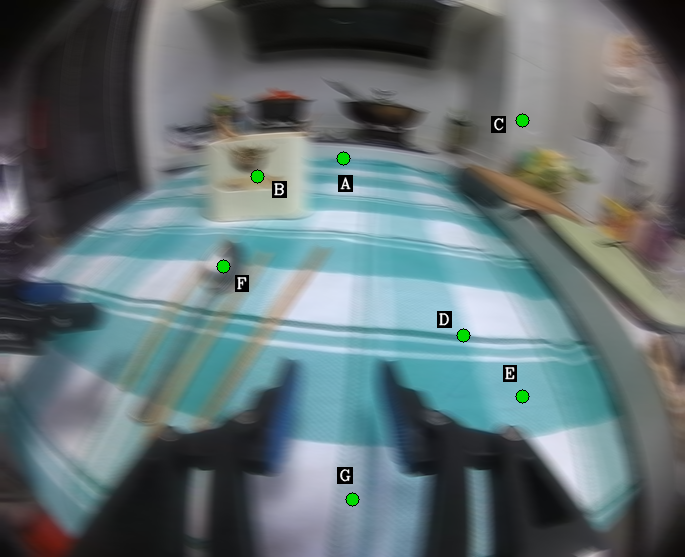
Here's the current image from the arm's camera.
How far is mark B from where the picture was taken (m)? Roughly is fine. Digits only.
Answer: 0.33
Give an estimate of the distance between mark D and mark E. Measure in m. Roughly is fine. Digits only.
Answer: 0.07
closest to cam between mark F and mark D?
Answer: mark D
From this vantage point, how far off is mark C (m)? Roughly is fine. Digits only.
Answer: 0.59
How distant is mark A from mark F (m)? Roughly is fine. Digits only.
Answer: 0.64
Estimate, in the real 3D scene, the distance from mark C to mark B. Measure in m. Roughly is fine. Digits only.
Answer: 0.93
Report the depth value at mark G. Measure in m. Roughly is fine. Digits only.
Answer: 0.11
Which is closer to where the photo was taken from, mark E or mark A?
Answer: mark E
